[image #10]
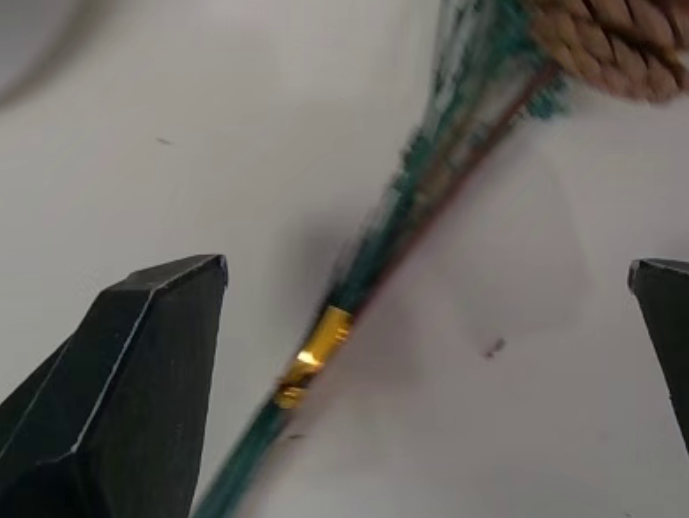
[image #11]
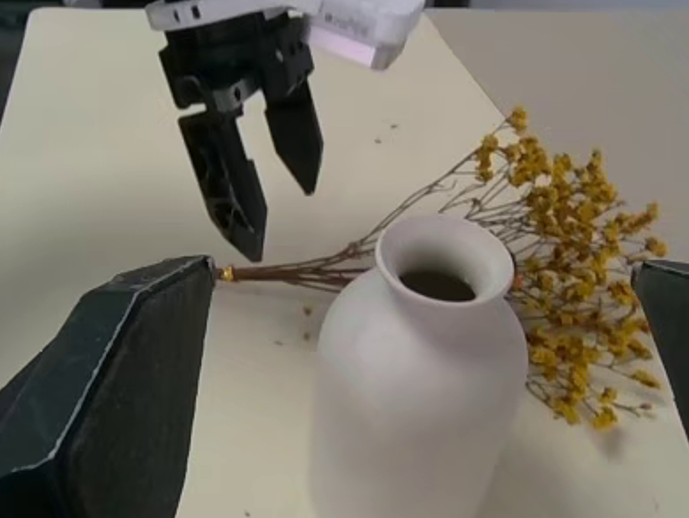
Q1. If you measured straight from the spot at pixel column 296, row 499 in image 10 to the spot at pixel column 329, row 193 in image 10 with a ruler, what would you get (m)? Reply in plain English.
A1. The actual distance between the spot at pixel column 296, row 499 in image 10 and the spot at pixel column 329, row 193 in image 10 is close to 0.056 m.

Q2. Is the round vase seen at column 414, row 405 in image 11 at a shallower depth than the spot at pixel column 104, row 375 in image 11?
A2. no

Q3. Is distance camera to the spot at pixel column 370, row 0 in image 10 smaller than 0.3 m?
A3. yes

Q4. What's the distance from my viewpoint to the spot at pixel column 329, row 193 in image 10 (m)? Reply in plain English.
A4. Measured from the camera, the spot at pixel column 329, row 193 in image 10 is 0.134 m away.

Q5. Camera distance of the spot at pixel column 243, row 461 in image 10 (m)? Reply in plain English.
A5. The estimated depth of the spot at pixel column 243, row 461 in image 10 from the camera is 0.132 m.

